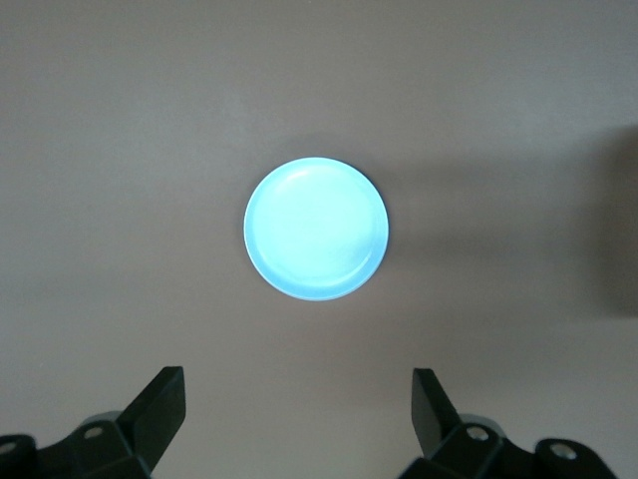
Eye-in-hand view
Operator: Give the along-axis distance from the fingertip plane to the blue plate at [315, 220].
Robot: about 0.352 metres
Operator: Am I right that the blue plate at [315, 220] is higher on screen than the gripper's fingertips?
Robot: yes
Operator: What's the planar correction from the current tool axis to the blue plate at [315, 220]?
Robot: right 0.001 metres and up 0.063 metres
